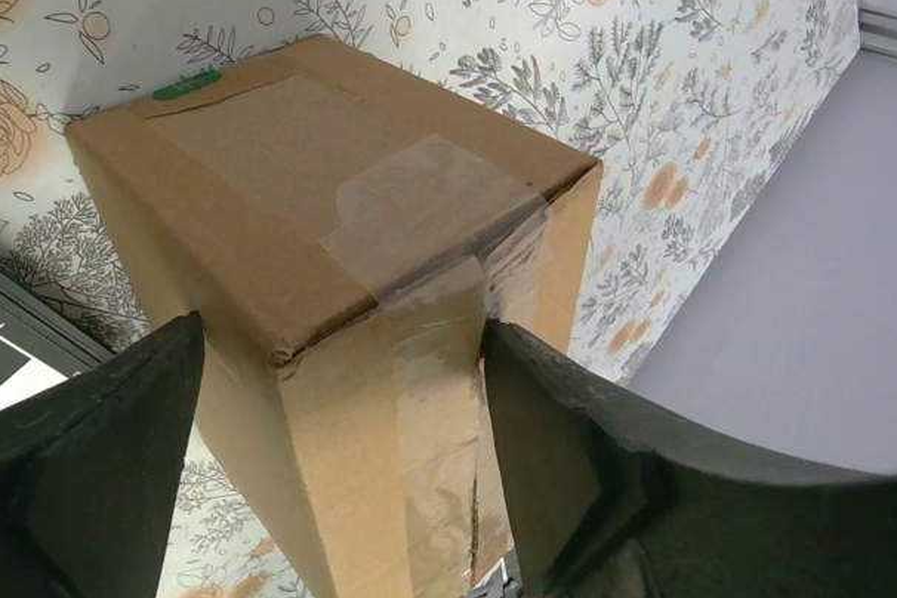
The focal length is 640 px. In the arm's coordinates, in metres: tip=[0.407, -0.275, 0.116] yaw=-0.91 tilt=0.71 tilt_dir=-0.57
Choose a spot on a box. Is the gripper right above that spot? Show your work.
Box: at (335, 209)
Where the gripper would land: (348, 332)
Gap right in the image: about 0.001 m
Gap up in the image: about 0.029 m
Image right, in the arm's axes = (cos(yaw), sin(yaw)) = (cos(-0.91), sin(-0.91)) = (0.614, -0.790)
Image up, in the arm's axes = (-sin(yaw), cos(yaw)) = (0.790, 0.614)
Move = gap right * image right + gap up * image up = 0.001 * (0.614, -0.790) + 0.029 * (0.790, 0.614) = (0.024, 0.017) m
New position = tip + move = (0.407, -0.275) + (0.024, 0.017) = (0.431, -0.258) m
Length of the move = sqrt(0.024^2 + 0.017^2) = 0.029 m
Lined up (within 0.02 m)? 0.029 >= 0.02, so no
